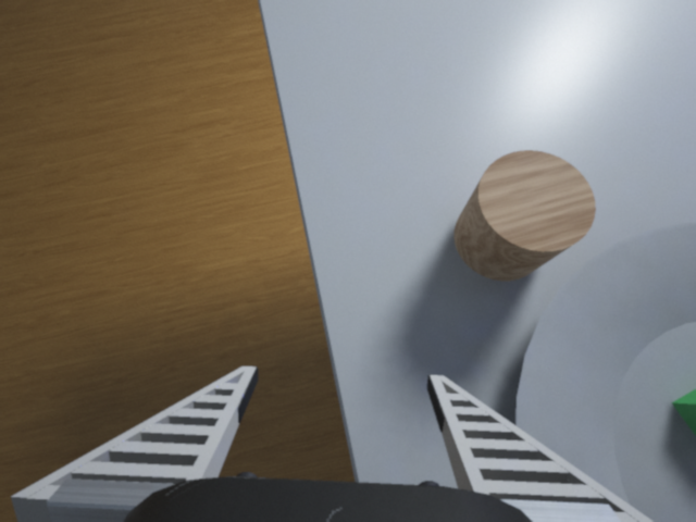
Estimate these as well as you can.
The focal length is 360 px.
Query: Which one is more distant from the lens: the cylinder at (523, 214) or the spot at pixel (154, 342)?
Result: That's the spot at pixel (154, 342).
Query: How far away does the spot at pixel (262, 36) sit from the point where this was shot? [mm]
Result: 1167 mm from the camera.
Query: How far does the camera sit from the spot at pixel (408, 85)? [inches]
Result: 10.6 in, roughly.
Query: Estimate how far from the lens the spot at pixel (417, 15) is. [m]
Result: Roughly 0.293 m from the viewpoint.
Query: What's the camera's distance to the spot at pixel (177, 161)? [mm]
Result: Maybe 1024 mm.
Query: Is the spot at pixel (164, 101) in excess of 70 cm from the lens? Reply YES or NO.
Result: YES.
